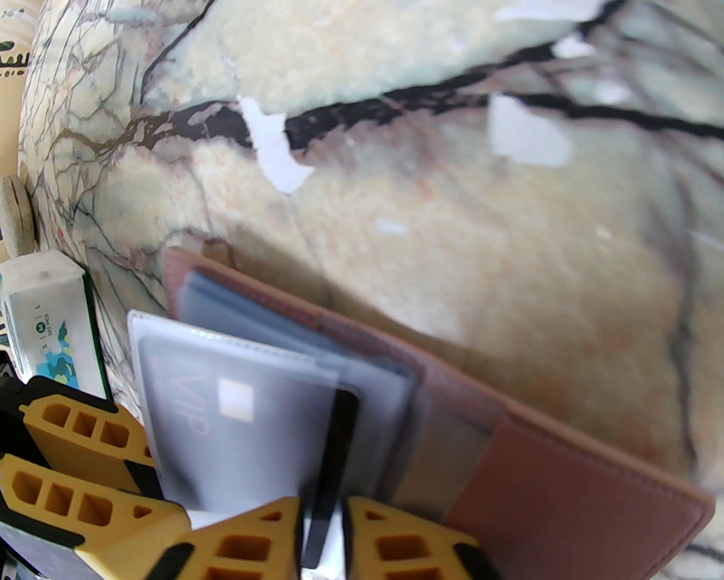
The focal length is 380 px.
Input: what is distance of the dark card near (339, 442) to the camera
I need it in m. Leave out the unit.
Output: 0.080
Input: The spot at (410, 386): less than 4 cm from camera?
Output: no
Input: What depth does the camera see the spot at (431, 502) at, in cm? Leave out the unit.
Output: 7.4
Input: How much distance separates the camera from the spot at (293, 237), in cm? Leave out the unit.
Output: 8.7
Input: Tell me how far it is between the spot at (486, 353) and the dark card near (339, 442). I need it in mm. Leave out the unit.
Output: 37
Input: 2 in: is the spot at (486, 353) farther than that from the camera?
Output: yes
